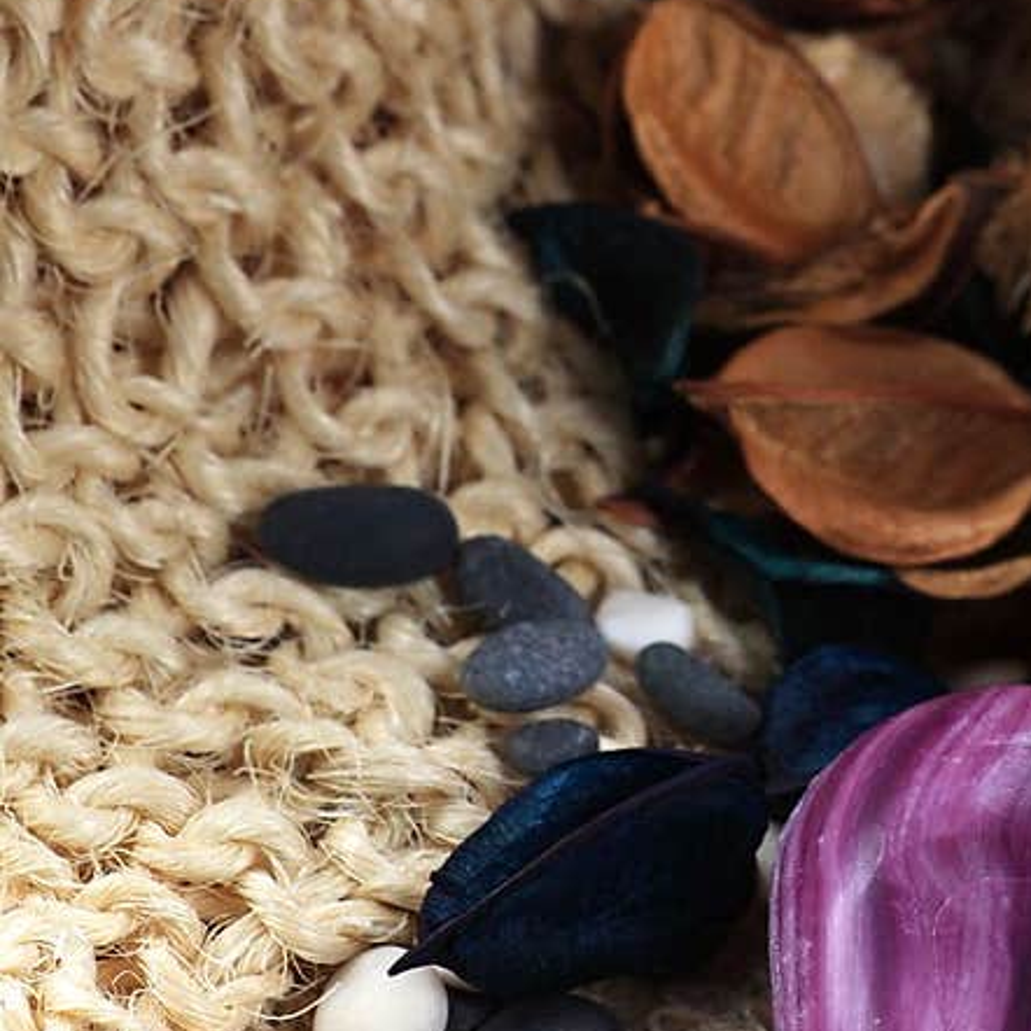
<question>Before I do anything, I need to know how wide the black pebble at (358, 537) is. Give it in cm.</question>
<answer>1.0cm</answer>
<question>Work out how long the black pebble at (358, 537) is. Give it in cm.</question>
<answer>1.8cm</answer>
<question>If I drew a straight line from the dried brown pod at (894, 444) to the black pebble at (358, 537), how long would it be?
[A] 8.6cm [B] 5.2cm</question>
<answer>[B]</answer>
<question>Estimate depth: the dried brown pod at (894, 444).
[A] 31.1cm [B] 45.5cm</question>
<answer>[B]</answer>
